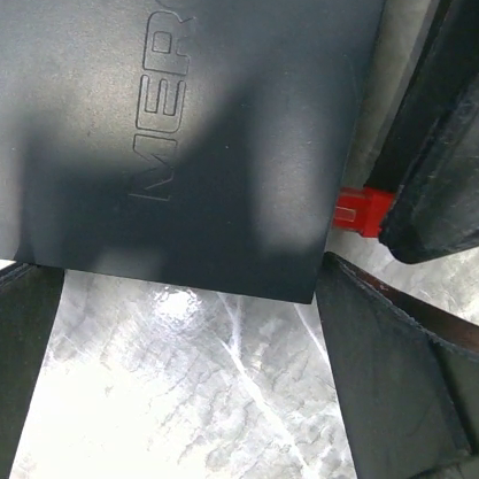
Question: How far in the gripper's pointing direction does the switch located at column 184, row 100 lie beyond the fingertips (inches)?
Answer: Around 0.4 inches to go.

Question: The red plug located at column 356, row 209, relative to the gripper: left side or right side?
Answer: The red plug located at column 356, row 209? right.

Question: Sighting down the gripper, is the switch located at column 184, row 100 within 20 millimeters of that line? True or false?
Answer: false

